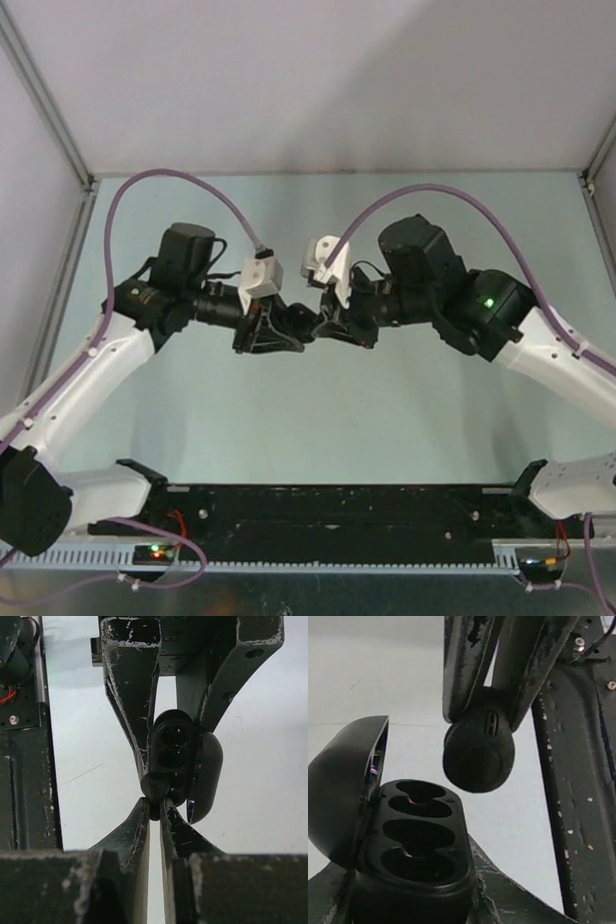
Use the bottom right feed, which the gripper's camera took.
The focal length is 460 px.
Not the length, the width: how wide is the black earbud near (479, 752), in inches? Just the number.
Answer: 0.6
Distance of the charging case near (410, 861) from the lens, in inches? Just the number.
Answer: 4.0
